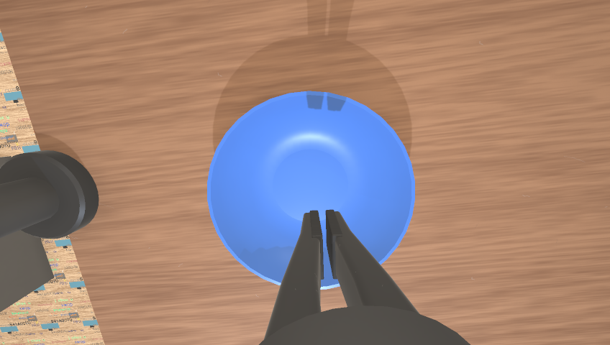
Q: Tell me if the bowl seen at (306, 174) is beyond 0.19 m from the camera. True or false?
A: true
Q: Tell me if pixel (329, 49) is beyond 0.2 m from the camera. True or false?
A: true
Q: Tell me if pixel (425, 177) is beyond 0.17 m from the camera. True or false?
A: true
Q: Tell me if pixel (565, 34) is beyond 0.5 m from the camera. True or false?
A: false
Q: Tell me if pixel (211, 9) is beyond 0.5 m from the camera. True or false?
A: false
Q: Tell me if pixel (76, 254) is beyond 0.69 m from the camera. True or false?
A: false
